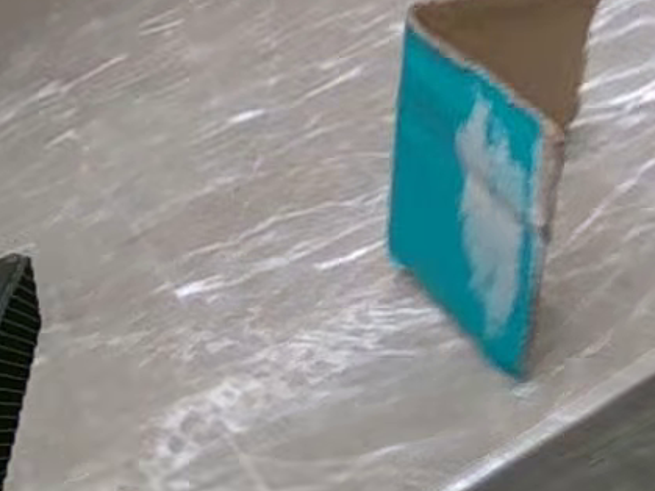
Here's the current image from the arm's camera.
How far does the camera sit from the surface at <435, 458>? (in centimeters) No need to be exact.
It's about 22cm away.
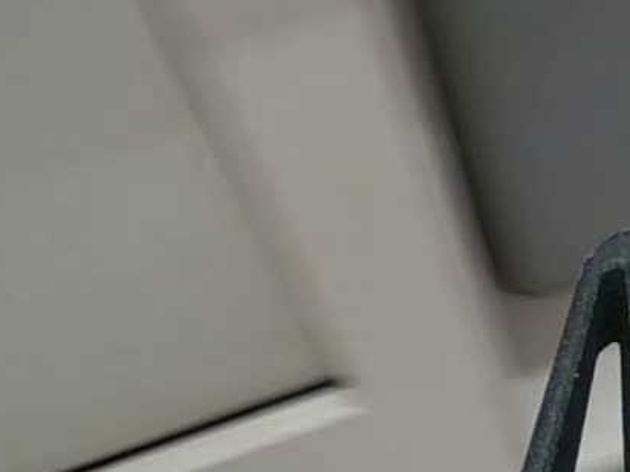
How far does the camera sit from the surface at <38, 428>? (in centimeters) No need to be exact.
It's about 38cm away.
